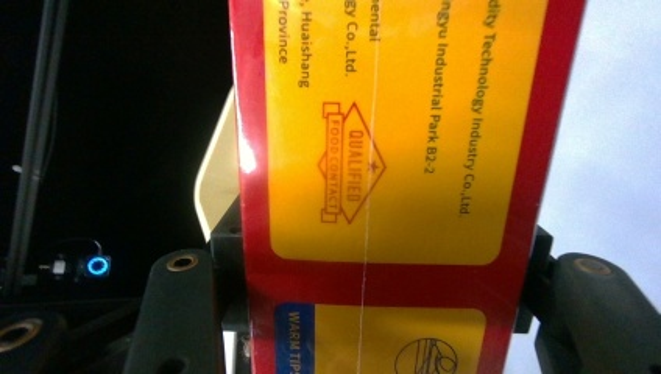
the box near [398, 156] distance to camera: 2.4 in
the spot at [53, 84]-the spot at [173, 337] closer to camera: The spot at [173, 337]
depth excess of the spot at [80, 218] over the spot at [604, 72]: 29.7 in
measured depth of the spot at [491, 285]: 2.8 in
camera-to-spot at [63, 225] distance: 38.5 in
